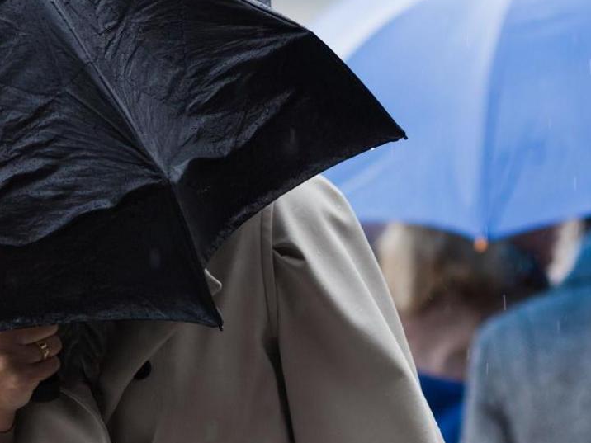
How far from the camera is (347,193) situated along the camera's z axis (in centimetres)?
809

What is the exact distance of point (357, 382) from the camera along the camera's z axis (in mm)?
5286

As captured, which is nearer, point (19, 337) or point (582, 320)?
point (19, 337)

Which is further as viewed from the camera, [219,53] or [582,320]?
[582,320]

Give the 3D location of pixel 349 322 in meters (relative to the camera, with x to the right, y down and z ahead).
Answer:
(0.07, 0.13, 5.27)

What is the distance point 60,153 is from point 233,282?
30.5 inches

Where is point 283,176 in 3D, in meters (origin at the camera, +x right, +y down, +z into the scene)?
(-0.01, -0.05, 4.85)

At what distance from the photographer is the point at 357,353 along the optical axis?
5286 millimetres

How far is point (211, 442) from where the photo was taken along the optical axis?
206 inches

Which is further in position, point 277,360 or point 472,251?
point 472,251

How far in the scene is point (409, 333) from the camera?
885 cm

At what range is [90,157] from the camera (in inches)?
179

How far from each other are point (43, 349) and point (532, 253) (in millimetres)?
4683

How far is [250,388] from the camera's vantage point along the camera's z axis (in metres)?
5.29

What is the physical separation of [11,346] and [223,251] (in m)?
0.45

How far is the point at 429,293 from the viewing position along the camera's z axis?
8.94 meters

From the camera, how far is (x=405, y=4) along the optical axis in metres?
8.47

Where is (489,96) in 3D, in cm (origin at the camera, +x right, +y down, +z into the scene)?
(37, -24, 809)

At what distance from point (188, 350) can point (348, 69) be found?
570mm

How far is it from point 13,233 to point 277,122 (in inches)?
17.7

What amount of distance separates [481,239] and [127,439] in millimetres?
2511
